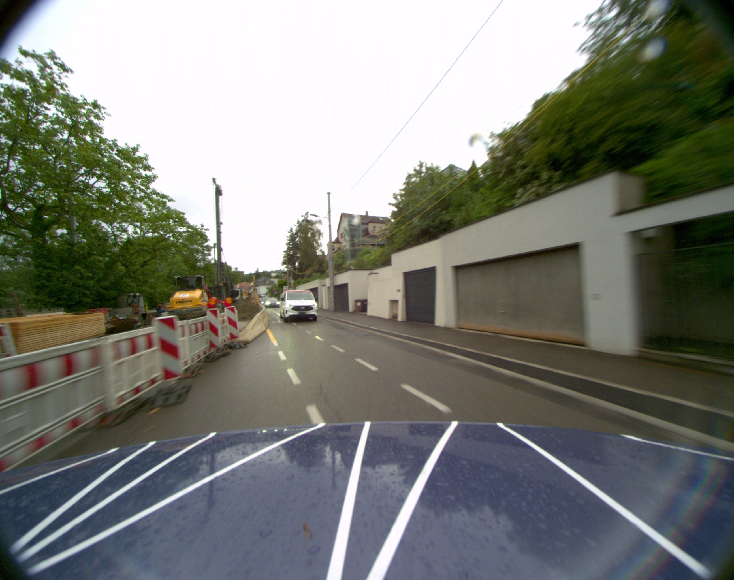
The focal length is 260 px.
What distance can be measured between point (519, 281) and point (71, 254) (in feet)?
73.5

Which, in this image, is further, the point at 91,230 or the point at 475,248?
the point at 91,230

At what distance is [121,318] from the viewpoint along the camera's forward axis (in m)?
13.8

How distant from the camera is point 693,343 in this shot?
16.4 feet

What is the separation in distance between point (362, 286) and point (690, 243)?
52.7 ft

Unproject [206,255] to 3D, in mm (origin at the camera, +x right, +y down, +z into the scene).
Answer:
(-31159, -7289, 49610)

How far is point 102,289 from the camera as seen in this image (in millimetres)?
16851

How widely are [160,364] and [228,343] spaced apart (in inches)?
187

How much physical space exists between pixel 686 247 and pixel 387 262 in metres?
23.9

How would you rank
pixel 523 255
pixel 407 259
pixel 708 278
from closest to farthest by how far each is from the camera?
pixel 708 278
pixel 523 255
pixel 407 259

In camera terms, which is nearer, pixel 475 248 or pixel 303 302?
pixel 475 248

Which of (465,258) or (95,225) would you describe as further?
(95,225)

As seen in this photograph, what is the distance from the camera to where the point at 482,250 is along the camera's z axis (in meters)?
7.86

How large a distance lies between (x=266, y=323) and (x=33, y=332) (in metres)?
7.43

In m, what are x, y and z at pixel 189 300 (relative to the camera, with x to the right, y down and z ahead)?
(-10.40, 0.45, 15.01)

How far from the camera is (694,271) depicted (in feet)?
15.9

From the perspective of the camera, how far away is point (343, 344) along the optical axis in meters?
8.53

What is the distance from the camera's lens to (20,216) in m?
13.0

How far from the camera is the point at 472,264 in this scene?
8.26m

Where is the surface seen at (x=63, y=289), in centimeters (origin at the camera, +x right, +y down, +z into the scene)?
(-1572, -19, 1329)

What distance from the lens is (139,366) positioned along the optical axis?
401cm

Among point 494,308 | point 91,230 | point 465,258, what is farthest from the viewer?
point 91,230

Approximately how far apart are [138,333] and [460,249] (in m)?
16.2
